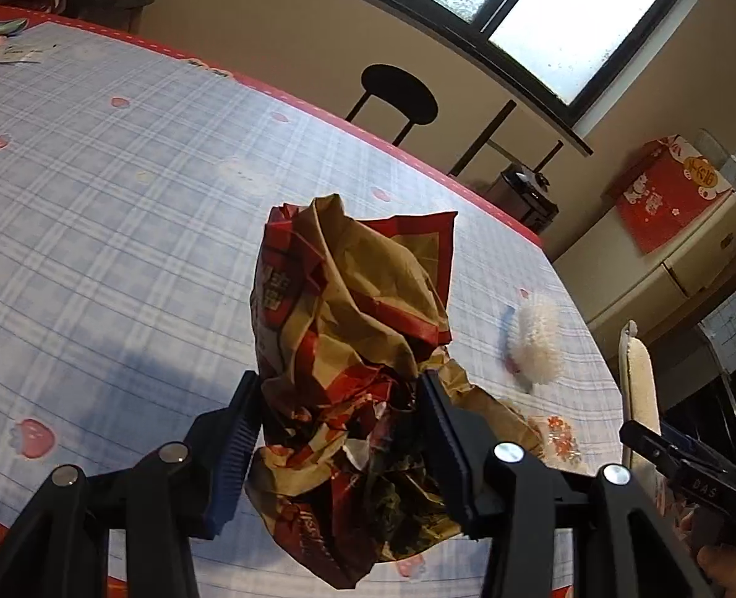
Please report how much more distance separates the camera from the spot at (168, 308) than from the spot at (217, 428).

16.4 cm

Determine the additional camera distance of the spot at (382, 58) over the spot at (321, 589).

97.2 cm

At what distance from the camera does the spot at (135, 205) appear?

27.5 cm

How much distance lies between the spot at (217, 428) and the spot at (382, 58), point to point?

139.4 cm

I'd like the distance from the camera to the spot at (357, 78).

121.4 cm

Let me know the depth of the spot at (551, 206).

129.7 cm

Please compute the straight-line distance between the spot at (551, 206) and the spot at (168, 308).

139.1 cm

